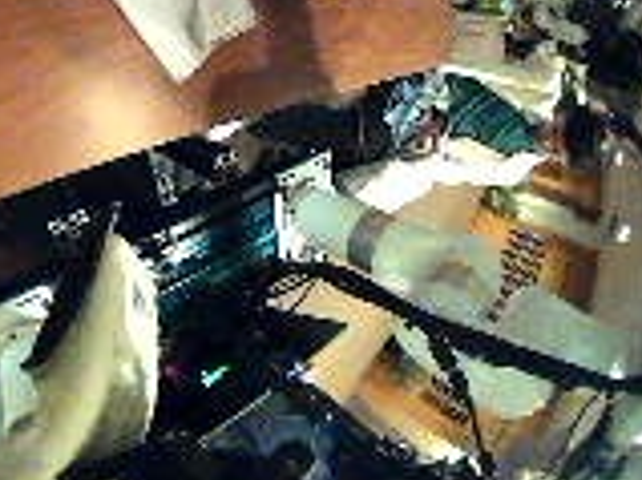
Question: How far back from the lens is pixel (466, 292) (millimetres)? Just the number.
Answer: 332

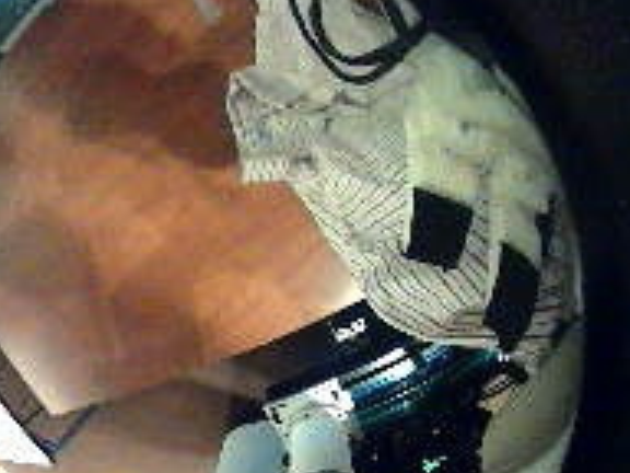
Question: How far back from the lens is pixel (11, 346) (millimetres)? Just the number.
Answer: 183

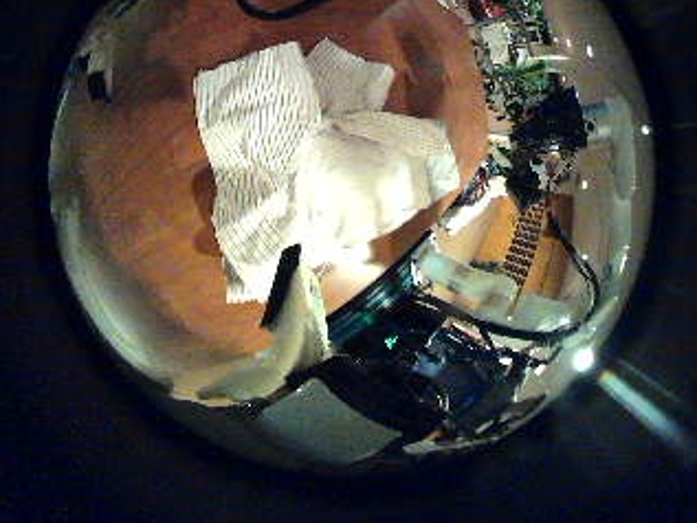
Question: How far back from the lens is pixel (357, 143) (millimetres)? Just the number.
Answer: 154

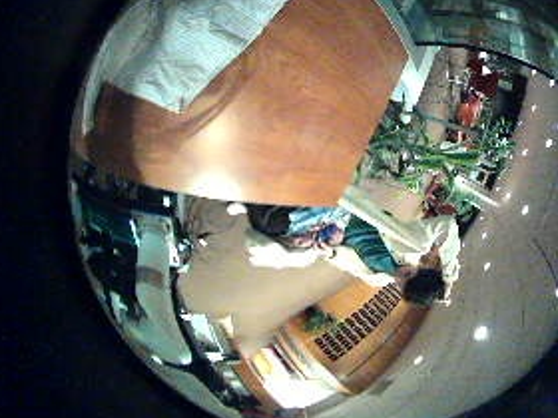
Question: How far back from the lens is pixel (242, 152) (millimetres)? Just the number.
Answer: 287

